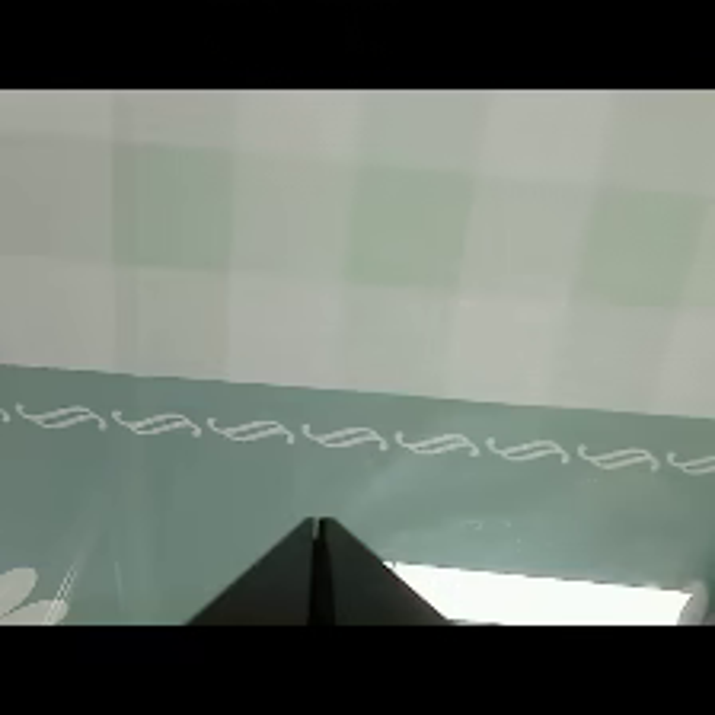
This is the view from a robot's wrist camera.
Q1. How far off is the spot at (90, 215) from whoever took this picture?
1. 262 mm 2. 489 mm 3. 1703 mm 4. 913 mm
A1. 1.

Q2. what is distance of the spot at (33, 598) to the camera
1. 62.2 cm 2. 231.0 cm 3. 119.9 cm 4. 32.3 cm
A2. 4.

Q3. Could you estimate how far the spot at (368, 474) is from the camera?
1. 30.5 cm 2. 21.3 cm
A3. 1.

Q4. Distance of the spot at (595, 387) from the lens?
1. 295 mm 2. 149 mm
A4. 1.

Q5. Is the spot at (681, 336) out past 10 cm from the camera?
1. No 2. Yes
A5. 2.

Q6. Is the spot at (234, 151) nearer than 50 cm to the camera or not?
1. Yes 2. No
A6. 1.

